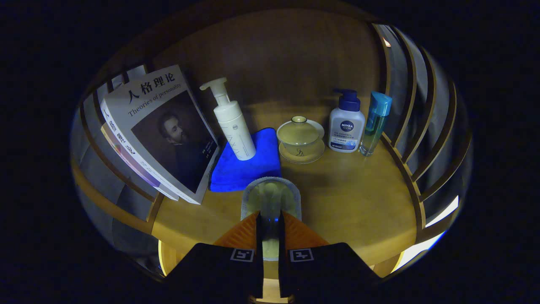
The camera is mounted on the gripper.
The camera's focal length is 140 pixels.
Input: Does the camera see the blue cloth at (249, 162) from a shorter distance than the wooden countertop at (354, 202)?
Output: No.
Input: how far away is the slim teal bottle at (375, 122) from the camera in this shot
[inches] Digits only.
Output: 6.6
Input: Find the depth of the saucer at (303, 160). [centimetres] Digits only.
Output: 23.3
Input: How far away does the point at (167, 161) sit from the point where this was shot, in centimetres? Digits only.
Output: 16.4
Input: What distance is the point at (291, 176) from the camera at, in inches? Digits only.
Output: 9.1
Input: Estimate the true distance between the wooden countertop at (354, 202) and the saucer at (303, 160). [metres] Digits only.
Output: 0.119
